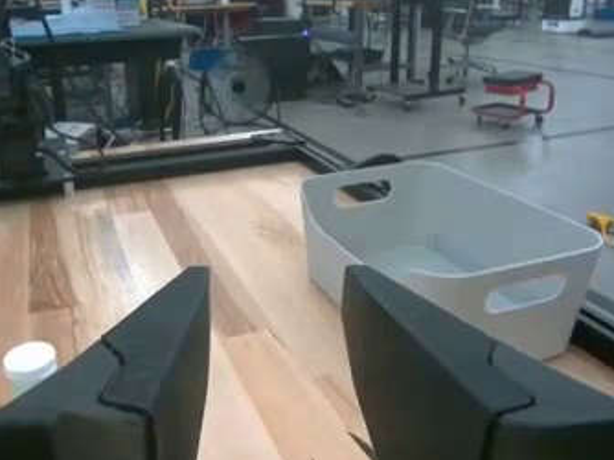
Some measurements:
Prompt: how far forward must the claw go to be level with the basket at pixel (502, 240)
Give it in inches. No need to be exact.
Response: ~13 inches

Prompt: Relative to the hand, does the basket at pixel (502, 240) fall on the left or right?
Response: right

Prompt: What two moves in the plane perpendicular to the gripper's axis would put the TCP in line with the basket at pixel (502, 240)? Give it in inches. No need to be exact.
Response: right 8 inches; down 6 inches

